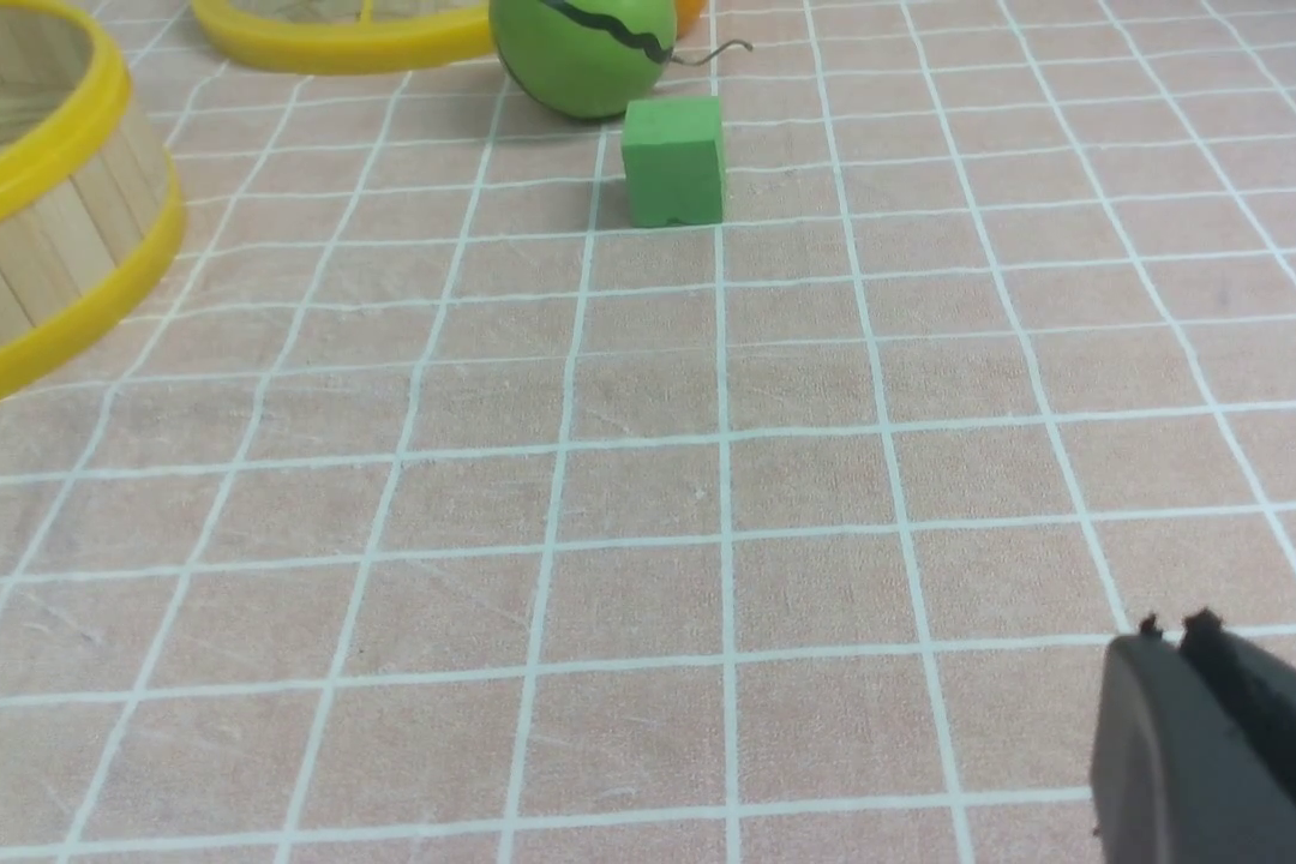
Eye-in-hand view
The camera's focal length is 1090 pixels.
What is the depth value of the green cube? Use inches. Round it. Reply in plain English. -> Estimated at 16 in.
